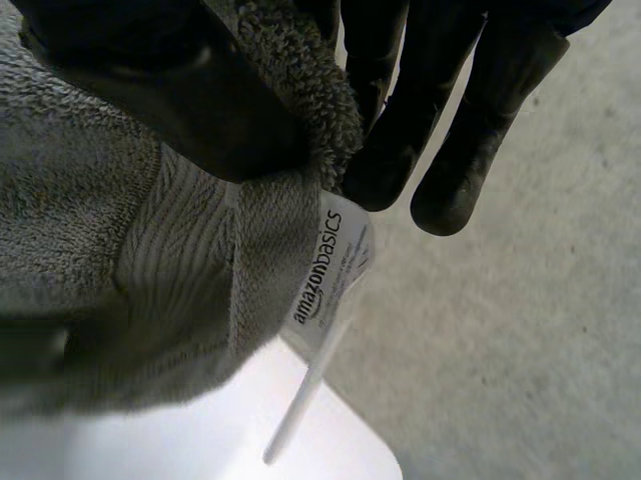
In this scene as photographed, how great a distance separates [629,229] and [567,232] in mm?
88

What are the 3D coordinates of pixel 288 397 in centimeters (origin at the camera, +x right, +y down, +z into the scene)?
(-4.0, 23.3, 56.9)

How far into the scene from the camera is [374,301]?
0.703 metres

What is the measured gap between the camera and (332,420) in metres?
0.636

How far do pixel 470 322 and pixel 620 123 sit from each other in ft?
1.272

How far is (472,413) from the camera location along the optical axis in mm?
684

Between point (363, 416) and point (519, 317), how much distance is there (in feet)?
1.072

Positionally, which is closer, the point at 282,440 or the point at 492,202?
the point at 282,440

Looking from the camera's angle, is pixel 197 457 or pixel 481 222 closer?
pixel 197 457

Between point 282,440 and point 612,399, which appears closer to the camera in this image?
point 282,440

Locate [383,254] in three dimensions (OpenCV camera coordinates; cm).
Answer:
(11.6, 3.1, 69.4)

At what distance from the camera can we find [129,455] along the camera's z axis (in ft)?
1.192

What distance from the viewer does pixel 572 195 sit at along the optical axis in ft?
2.052

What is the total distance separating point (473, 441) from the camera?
0.687 meters

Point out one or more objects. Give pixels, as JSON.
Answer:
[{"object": "white label", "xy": [331, 271]}]

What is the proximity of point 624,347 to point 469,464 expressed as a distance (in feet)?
1.065

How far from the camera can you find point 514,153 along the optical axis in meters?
0.637

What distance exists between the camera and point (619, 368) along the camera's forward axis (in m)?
0.633
